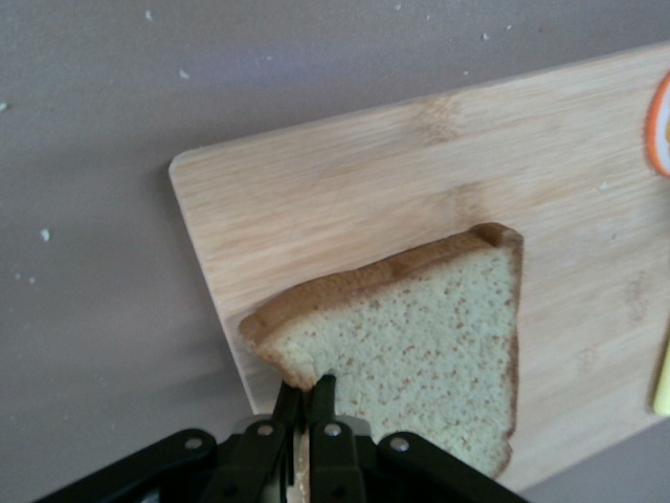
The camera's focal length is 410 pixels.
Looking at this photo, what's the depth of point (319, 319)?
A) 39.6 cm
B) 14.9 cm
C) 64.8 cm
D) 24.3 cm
B)

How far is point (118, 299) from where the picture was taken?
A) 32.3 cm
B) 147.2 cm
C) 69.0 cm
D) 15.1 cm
D)

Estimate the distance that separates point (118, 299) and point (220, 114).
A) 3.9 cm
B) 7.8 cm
B)

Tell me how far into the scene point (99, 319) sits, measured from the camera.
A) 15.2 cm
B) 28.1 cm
A)

